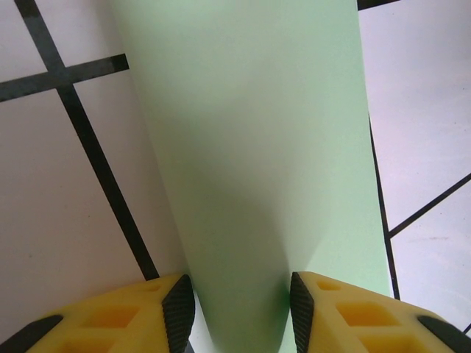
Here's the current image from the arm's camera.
Q: What is the vertical displacement of the curled pale-green sheet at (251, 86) from the gripper axis in the tool frame? Tell me briefly.
A: You need 6 centimeters up.
Q: What's the remaining forward stroke to the curled pale-green sheet? Tell me briefly.
A: About 3 centimeters.
